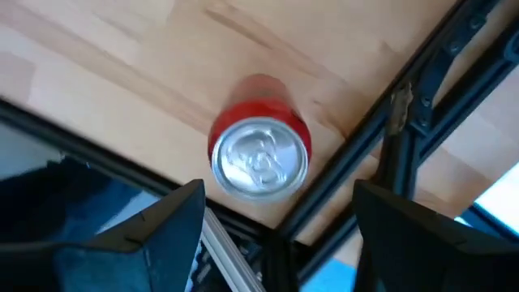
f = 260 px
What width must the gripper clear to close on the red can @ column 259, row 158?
6.2 centimeters
